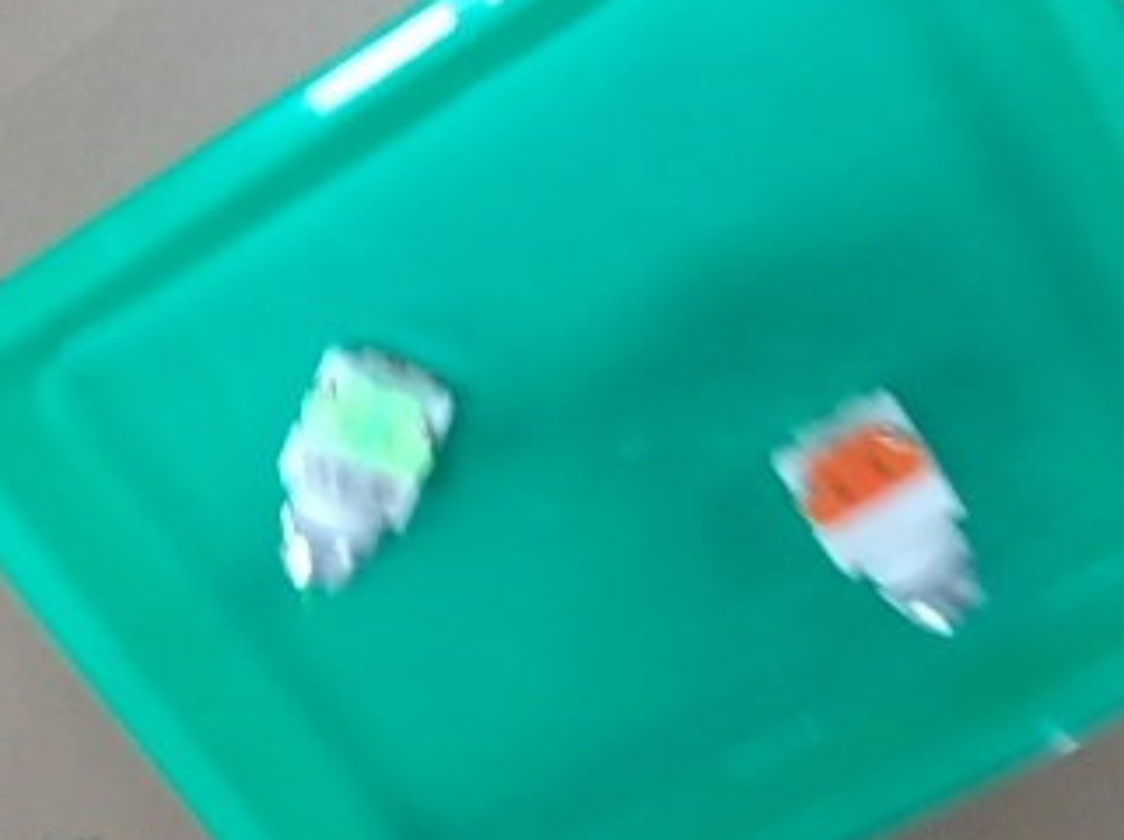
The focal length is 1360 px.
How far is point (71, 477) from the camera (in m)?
0.39
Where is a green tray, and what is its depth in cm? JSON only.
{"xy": [803, 124], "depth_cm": 36.3}
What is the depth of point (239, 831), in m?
0.40
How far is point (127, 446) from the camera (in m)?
0.39
